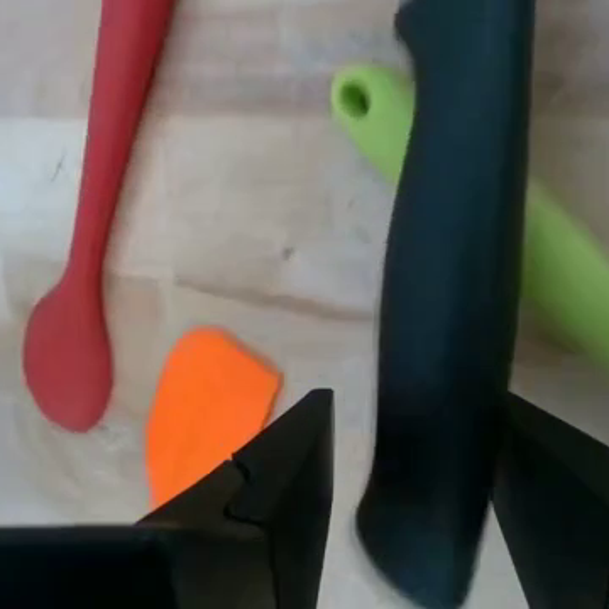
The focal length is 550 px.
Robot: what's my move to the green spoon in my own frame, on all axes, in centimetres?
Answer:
right by 3, up by 3, back by 2
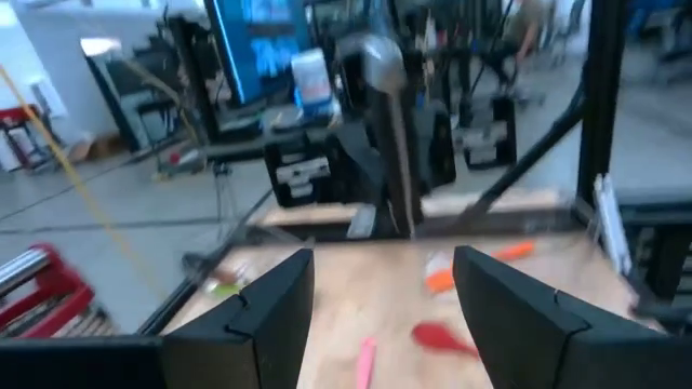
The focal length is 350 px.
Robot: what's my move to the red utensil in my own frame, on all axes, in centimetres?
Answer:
right by 10, down by 28, forward by 29
